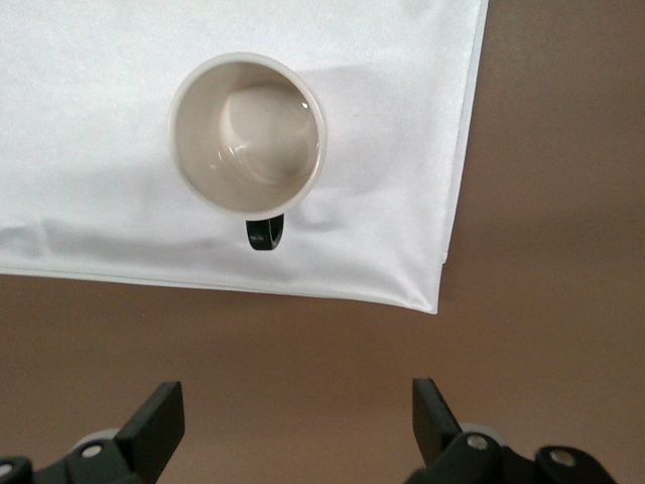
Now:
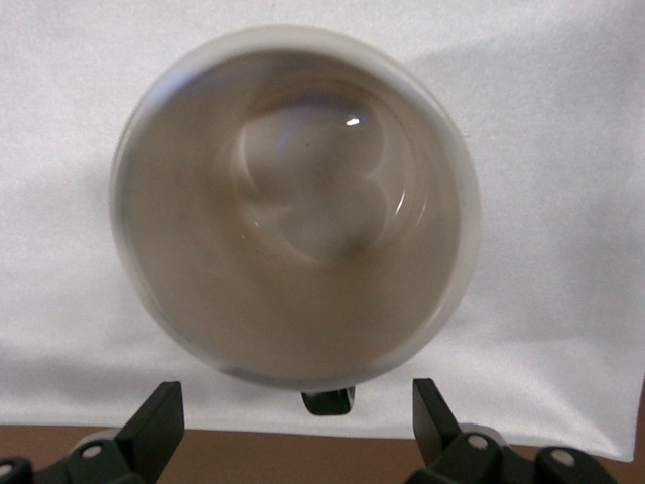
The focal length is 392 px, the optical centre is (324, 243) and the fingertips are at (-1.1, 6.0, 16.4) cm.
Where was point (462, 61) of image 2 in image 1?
[354, 73]
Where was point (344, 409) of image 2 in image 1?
[269, 245]
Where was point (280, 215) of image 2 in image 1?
[247, 149]
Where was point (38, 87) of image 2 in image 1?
[108, 57]
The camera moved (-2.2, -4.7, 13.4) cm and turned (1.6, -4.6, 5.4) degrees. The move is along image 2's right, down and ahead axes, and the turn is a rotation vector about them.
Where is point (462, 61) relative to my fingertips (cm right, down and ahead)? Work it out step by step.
In image 1: (354, 73)
Lens distortion: small
With the camera's turn undone = (354, 73) rotated by (-1.6, 4.6, -5.4) degrees = (370, 81)
Parallax in x = 370 - 462 = -92 px
Pixels from centre = 370 - 324 = 46 px
Depth = (focal length × move right - pixels from centre × move ahead) / parallax = (392 × (-2.2) - 46 × 13.4) / (-92) = (-862.4 - 616.4) / (-92) = -1478.8 / (-92) = 16.1 cm
Right of the camera = (x - centre x) × depth / focal length = (462 - 324) × 16.1 / 392 = 5.7 cm
Down from the camera = (y - centre y) × depth / focal length = (61 - 243) × 16.1 / 392 = -7.5 cm
Offset = (right, down, depth) - fingertips = (5.7, -7.5, 16.1) - (-1.1, 6.0, 16.4) = (6.8, -13.5, -0.3) cm
Between the fingers? no
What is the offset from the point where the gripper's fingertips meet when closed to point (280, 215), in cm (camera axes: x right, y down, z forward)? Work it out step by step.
In image 1: (247, 149)
Lens distortion: small
With the camera's turn undone = (247, 149) rotated by (-1.6, 4.6, -5.4) degrees = (272, 168)
Parallax in y = 168 - 215 = -47 px
Pixels from centre = 168 - 243 = -75 px
Depth = (focal length × move down - pixels from centre × move ahead) / parallax = (392 × (-4.7) - (-75) × 13.4) / (-47) = (-1842.4 - (-1005)) / (-47) = -837.4 / (-47) = 17.8 cm
Right of the camera = (x - centre x) × depth / focal length = (280 - 324) × 17.8 / 392 = -2.0 cm
Down from the camera = (y - centre y) × depth / focal length = (215 - 243) × 17.8 / 392 = -1.3 cm
Offset = (right, down, depth) - fingertips = (-2.0, -1.3, 17.8) - (-1.1, 6.0, 16.4) = (-0.9, -7.3, 1.4) cm
Between the fingers? no
